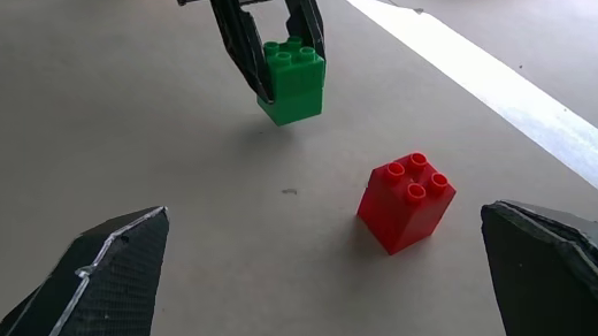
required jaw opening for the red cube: 4.5cm.
